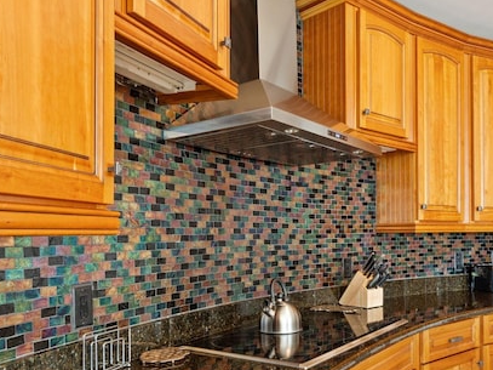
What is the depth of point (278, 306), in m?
1.837
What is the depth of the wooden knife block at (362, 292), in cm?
244.3
